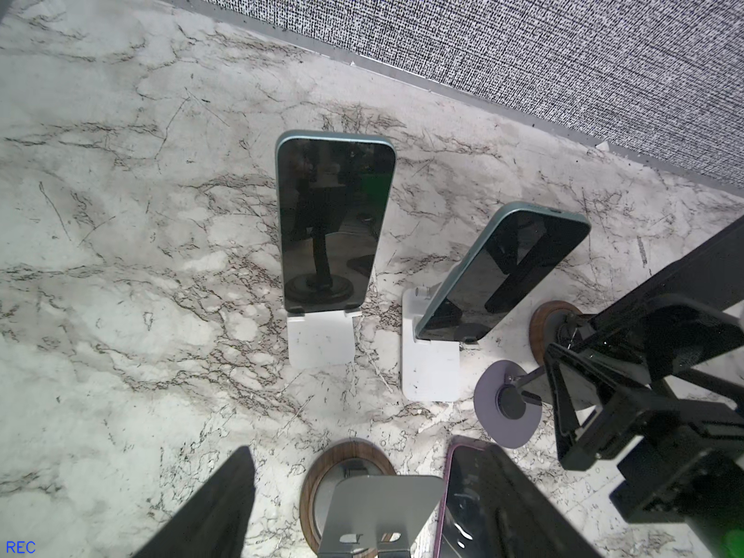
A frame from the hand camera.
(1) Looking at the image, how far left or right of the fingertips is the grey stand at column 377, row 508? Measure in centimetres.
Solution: 0.9 cm to the right
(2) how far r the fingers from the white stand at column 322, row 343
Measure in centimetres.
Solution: 21.5 cm
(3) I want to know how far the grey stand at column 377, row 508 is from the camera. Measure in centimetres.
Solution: 19.1 cm
